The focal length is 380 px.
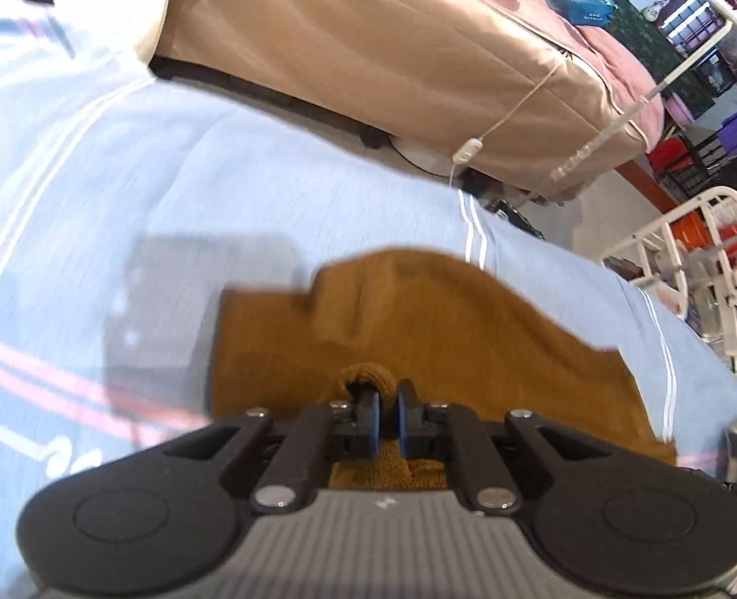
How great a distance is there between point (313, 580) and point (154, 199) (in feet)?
0.578

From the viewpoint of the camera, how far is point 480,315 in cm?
20.9

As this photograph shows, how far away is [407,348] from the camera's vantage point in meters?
0.183

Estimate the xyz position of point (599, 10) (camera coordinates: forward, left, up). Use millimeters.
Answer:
(790, -735, 937)

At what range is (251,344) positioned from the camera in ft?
0.512

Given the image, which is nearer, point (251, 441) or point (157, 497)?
point (157, 497)

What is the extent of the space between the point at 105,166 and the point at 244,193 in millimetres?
80

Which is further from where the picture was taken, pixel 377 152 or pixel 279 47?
pixel 377 152

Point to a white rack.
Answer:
(695,245)

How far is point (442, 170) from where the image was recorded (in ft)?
3.405

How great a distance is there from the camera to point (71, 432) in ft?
0.380

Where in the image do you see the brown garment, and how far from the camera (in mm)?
[432, 336], 193 mm

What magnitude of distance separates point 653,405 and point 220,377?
0.352 meters

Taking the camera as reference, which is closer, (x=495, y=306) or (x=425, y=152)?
(x=495, y=306)

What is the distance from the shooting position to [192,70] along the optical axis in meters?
0.820

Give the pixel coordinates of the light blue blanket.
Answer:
(229,174)

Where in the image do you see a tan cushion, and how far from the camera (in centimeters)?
[381, 57], 72.2 centimeters

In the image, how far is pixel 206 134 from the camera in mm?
184

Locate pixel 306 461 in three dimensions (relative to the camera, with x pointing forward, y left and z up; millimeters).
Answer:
(73, 13, -33)

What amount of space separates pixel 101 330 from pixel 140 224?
53 mm

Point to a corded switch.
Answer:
(468, 151)

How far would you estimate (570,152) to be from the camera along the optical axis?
86.8 centimetres
